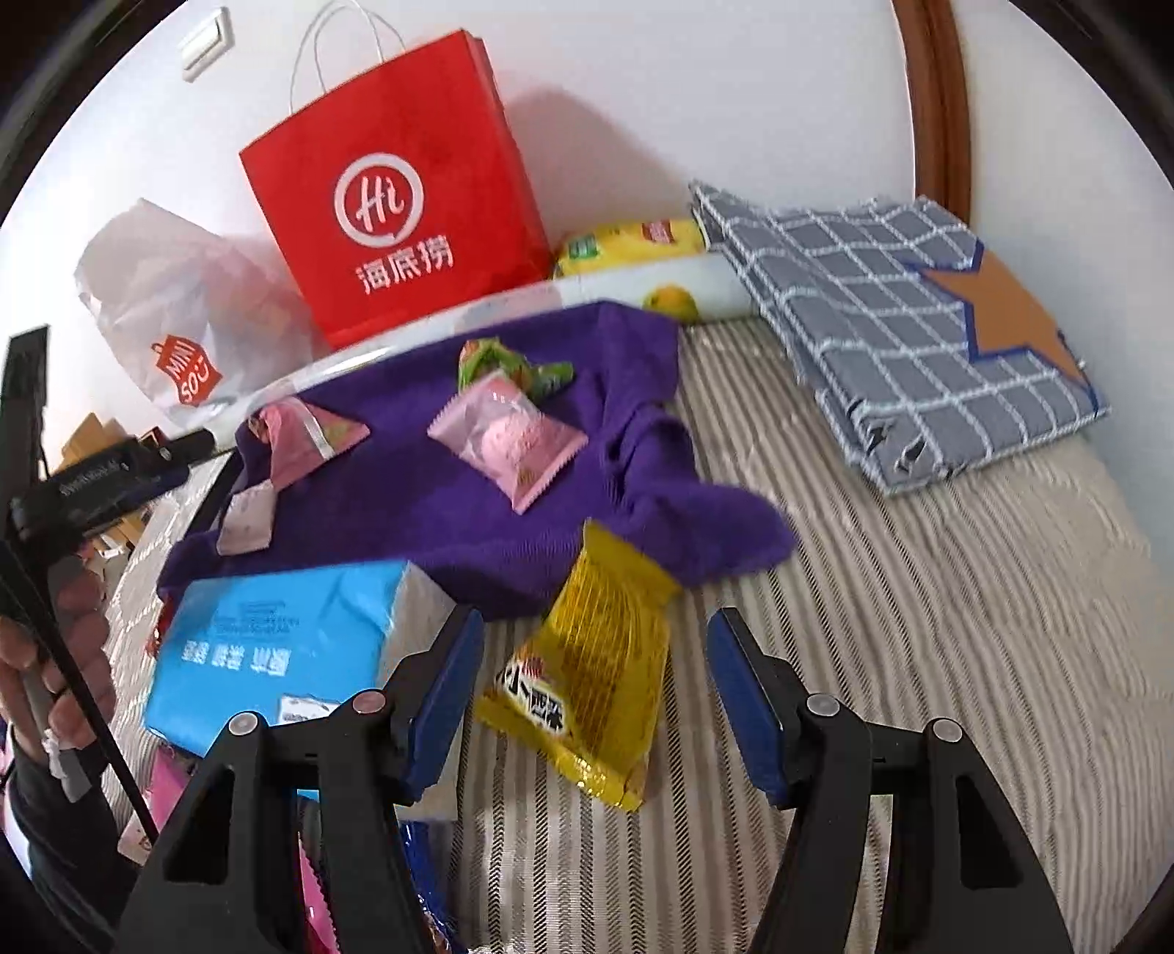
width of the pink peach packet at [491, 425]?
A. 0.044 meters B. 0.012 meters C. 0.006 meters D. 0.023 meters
A

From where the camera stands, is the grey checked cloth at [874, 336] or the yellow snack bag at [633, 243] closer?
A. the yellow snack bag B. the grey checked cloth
B

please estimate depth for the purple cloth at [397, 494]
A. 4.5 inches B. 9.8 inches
B

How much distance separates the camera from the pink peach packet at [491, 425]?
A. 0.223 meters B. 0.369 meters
A

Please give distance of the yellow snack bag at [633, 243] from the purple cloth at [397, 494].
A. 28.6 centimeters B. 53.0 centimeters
A

